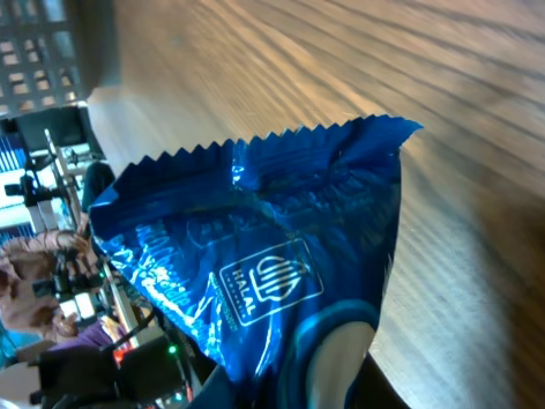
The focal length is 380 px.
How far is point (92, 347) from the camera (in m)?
0.389
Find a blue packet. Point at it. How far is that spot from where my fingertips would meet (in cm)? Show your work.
Where the fingertips would meet: at (297, 344), depth ≈ 9.5 cm
Blue packet: at (246, 227), depth ≈ 7.8 cm
Ahead = object depth - fingertip depth = 7.8 - 9.5 = -1.7 cm
Right of the fingertips ≈ -1.1 cm
Down from the fingertips ≈ -3.1 cm
Total distance = √(ahead² + right² + down²) = √((-1.7)² + (-1.1)² + (-3.1)²) = 3.7 cm
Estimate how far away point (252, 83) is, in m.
0.195
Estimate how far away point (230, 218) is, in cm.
8.0
